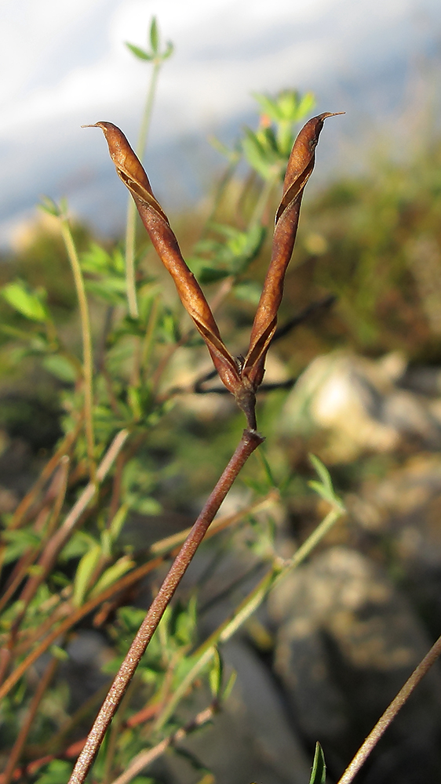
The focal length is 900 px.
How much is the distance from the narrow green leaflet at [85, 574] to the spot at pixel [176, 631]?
0.016 metres
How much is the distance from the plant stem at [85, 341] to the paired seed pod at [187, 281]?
0.042 metres
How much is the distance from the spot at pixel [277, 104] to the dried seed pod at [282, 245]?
0.073 metres
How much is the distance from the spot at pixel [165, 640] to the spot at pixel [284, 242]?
0.070 metres
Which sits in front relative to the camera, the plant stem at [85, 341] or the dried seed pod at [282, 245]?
The dried seed pod
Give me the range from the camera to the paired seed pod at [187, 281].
0.081 metres
